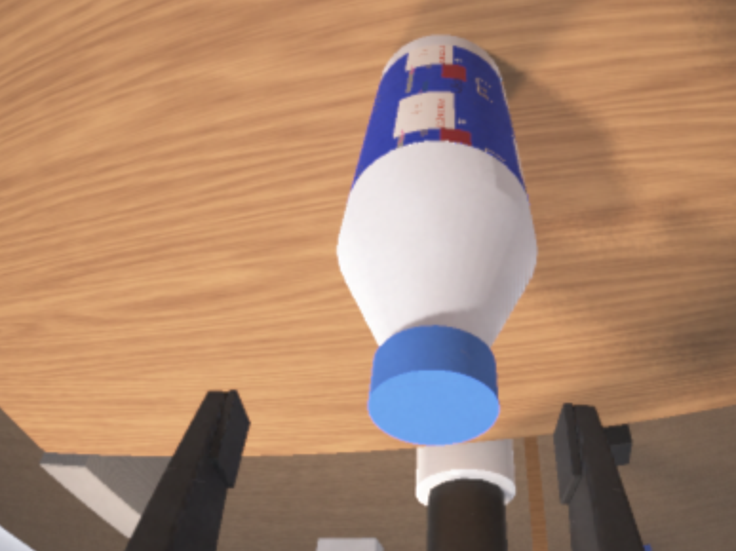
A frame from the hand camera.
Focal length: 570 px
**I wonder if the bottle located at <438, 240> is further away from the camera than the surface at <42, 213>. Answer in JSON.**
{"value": false}

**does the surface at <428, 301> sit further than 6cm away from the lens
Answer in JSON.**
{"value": true}

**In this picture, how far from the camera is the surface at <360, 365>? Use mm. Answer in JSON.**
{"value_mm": 399}

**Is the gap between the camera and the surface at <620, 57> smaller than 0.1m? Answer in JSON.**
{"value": false}

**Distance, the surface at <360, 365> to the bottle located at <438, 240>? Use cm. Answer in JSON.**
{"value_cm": 27.0}

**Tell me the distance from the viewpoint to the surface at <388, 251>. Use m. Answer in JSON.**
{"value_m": 0.144}

